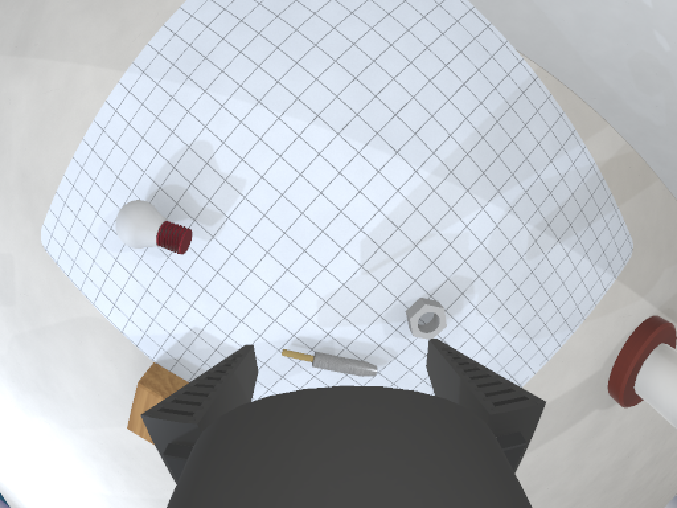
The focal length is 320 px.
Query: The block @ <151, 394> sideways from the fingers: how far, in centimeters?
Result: 10.9 cm to the left.
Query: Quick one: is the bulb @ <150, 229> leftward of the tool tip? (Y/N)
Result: Y.
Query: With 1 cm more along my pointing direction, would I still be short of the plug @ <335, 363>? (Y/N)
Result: Y.
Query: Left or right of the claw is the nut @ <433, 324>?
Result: Right.
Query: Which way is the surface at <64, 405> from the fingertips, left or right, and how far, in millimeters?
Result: 242 mm to the left.
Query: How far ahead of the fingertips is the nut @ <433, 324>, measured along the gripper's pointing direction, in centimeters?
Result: Around 3.0 cm.
